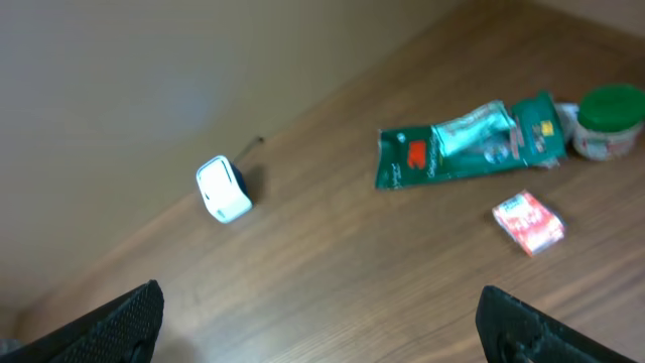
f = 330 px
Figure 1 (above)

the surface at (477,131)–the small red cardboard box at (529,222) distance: 16.8 cm.
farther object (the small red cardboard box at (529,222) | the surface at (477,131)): The surface at (477,131).
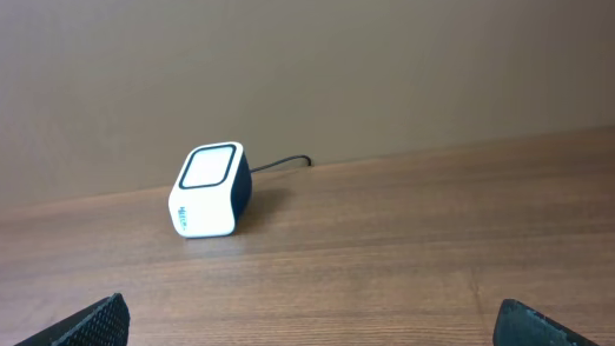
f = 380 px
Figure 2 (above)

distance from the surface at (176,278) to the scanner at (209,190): 11.6 cm.
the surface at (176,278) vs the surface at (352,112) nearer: The surface at (176,278).
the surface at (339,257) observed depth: 41.4 cm.
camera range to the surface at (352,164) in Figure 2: 62.2 cm.
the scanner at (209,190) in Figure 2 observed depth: 49.4 cm.
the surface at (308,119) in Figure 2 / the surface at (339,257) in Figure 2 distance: 27.0 cm.
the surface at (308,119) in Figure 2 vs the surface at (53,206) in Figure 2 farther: The surface at (53,206) in Figure 2.
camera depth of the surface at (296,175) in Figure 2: 63.0 cm.
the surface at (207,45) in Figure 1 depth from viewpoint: 66.8 cm.
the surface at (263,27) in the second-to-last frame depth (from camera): 68.2 cm.
